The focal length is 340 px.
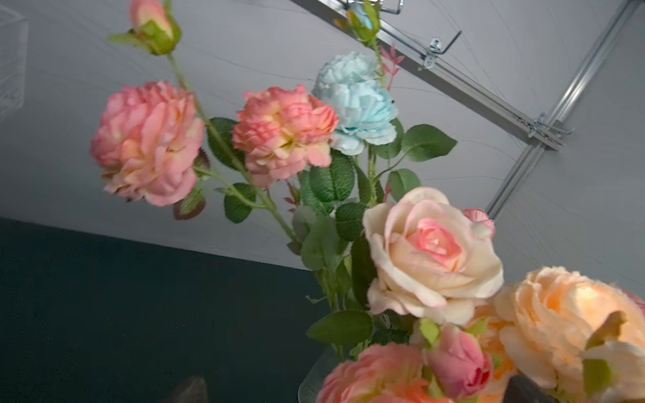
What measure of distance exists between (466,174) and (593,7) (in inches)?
18.22

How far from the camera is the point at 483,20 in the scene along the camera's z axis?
2.296 ft

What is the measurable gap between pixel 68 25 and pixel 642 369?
708 mm

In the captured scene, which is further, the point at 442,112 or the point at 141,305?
the point at 442,112

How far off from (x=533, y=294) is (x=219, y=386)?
20.62 inches

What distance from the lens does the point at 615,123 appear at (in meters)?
0.781

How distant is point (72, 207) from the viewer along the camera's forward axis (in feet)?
2.247

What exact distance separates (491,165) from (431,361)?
36.26 inches

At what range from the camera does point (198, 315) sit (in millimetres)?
651

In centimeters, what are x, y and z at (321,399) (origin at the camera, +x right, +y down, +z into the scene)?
(0.0, 9.3, 17.0)

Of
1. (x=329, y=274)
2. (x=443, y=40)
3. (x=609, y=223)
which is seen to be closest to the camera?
(x=329, y=274)

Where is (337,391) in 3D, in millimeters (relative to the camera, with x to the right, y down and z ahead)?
(8, 88, 167)

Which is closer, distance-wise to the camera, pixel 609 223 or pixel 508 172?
pixel 609 223

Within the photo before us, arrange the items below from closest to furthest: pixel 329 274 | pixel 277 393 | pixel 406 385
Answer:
pixel 406 385
pixel 329 274
pixel 277 393

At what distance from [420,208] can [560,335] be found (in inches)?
3.47

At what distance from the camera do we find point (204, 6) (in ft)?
1.842

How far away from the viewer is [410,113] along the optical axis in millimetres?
779

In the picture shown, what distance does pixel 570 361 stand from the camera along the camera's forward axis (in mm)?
140

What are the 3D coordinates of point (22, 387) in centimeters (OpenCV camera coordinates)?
(-36.8, 21.7, 45.5)

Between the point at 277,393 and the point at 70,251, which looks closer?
the point at 277,393

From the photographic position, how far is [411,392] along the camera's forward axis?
0.156 metres

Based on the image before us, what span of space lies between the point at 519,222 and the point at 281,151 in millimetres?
953

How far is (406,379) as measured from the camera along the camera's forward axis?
0.162m
